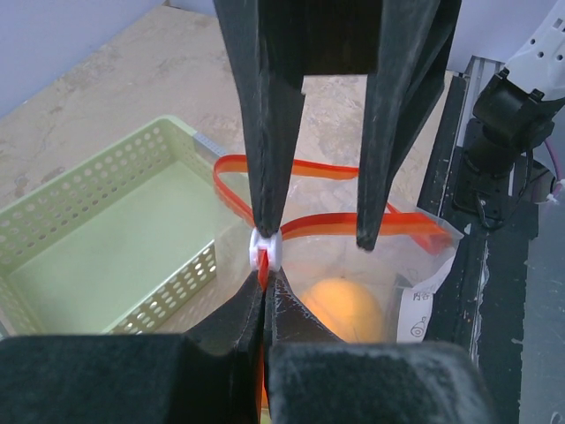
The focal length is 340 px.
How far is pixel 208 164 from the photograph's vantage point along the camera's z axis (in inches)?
18.22

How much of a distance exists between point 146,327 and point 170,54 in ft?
1.886

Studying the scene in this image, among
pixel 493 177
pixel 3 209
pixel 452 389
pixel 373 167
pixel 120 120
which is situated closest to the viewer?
pixel 452 389

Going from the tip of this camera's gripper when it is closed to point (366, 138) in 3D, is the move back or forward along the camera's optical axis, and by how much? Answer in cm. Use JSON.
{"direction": "back", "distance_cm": 5.9}

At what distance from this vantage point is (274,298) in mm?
105

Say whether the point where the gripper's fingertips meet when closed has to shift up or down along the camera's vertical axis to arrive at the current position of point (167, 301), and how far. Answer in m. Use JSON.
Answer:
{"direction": "down", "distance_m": 0.065}

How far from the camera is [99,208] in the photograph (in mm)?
468

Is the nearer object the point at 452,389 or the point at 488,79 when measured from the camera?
the point at 452,389

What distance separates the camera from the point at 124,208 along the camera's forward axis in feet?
1.571

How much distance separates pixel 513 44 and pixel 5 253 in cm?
86.8

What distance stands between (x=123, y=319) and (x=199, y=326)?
10.55 inches

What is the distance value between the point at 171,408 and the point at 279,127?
85 millimetres

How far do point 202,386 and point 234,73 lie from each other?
8.3 cm

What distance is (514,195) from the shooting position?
48.3 cm

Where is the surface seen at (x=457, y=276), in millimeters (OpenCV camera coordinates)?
(211, 75, 421)

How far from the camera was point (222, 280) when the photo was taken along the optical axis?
418 mm

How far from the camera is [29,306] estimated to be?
0.399 m

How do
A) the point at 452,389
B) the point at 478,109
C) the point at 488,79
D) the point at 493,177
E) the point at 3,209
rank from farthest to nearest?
1. the point at 488,79
2. the point at 493,177
3. the point at 478,109
4. the point at 3,209
5. the point at 452,389

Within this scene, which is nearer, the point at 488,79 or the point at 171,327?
the point at 171,327

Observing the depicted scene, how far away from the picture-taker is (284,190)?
0.111m

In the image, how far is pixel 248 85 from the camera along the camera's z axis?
0.096 meters

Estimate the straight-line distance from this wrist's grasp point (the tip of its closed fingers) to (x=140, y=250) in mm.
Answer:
345

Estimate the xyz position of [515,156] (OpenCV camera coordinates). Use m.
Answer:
(0.313, -0.080, 0.466)

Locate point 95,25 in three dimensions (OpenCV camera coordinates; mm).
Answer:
(-397, -394, 704)

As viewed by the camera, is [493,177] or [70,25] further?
[70,25]

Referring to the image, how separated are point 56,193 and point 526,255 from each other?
1.933 feet

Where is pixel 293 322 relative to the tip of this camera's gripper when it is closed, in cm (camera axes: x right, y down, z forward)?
(1.0, 0.2, -6.3)
